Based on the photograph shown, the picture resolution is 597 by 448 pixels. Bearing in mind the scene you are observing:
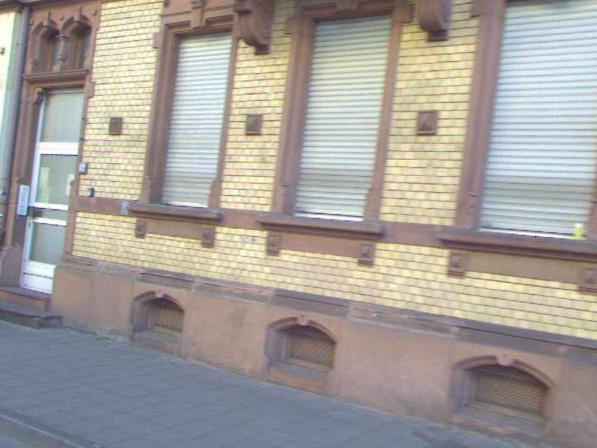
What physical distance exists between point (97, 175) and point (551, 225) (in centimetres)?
627

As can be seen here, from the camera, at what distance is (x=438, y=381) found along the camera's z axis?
5565 millimetres

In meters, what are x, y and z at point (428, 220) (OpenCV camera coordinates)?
(1.25, -0.04, 5.96)

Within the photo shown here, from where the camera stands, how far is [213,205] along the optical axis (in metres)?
7.74

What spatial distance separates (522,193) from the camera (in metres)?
5.61

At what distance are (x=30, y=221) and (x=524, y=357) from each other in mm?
8056

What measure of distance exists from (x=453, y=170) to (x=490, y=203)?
0.46m

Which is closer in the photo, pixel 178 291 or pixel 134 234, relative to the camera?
pixel 178 291

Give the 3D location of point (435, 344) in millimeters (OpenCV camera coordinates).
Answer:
(1249, 1058, 5608)

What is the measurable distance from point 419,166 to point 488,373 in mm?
2016

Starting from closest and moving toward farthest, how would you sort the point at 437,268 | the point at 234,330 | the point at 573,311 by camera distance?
the point at 573,311
the point at 437,268
the point at 234,330

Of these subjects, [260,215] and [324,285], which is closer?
[324,285]

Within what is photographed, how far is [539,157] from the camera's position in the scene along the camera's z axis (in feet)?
18.2

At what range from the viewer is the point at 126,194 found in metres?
8.77

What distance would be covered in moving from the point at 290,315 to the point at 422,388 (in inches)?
66.7

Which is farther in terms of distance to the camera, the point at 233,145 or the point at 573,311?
the point at 233,145

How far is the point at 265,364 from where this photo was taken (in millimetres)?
6840

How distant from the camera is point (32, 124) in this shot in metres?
10.5

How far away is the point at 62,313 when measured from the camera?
30.1 feet

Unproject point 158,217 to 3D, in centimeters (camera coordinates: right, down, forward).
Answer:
(-173, -6, 827)

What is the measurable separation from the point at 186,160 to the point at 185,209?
594mm

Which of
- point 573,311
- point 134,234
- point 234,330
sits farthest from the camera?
point 134,234

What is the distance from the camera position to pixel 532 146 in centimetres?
559
